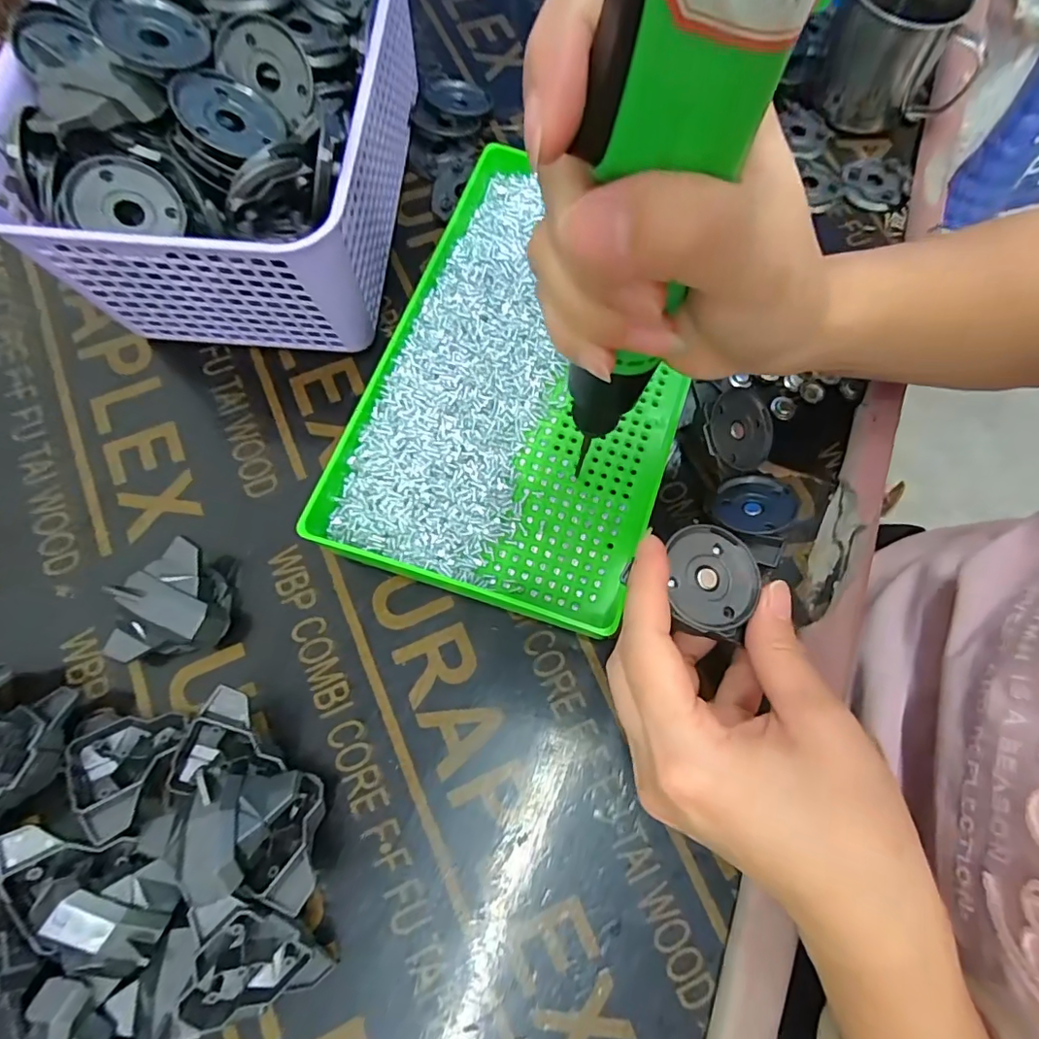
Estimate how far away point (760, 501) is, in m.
0.273
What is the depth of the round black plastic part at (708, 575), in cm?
21.8
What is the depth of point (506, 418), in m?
0.268
